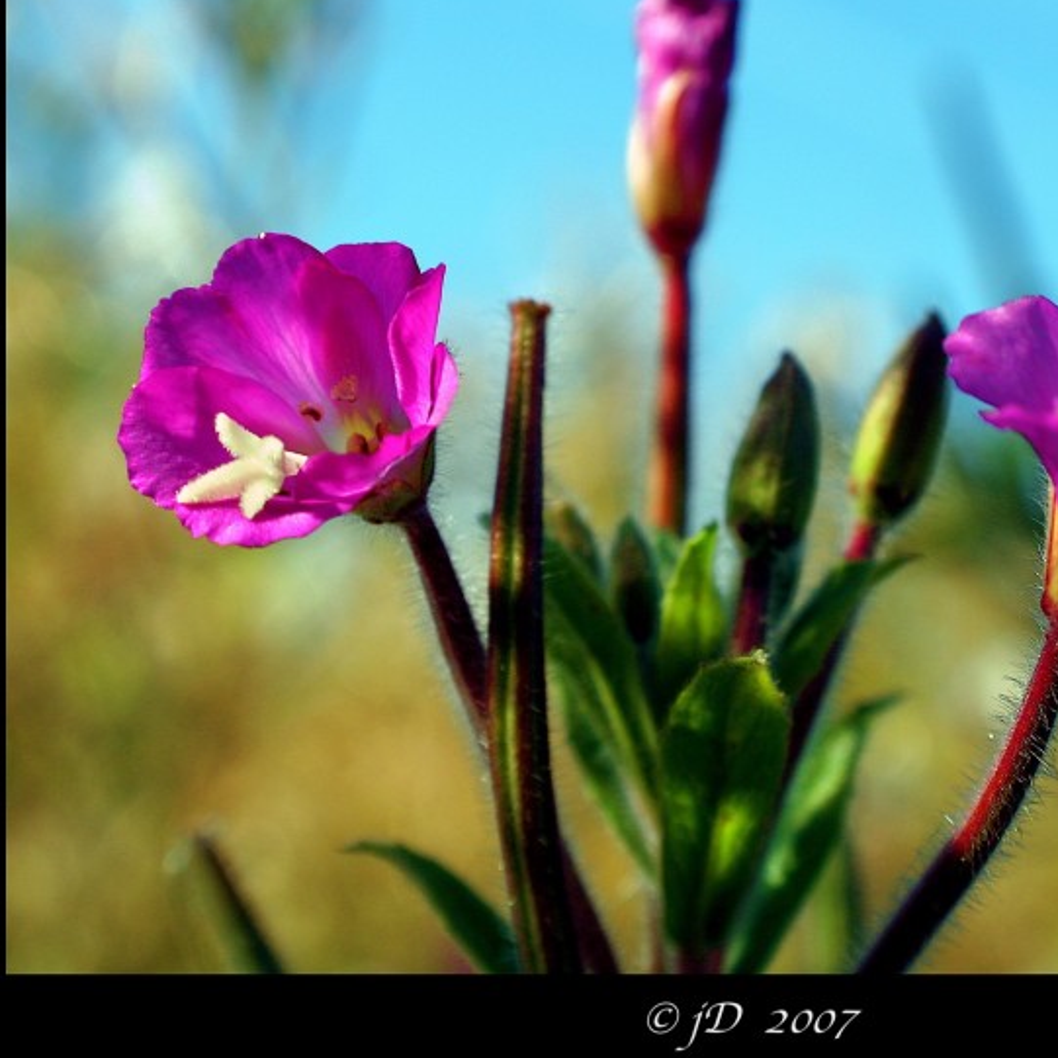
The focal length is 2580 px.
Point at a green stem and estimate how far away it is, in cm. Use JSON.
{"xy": [529, 671], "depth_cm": 13.7}
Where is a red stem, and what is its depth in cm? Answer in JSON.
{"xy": [982, 810], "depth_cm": 13.8}
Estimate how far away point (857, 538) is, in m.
0.165
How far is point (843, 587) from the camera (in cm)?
15.3
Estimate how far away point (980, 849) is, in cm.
13.8
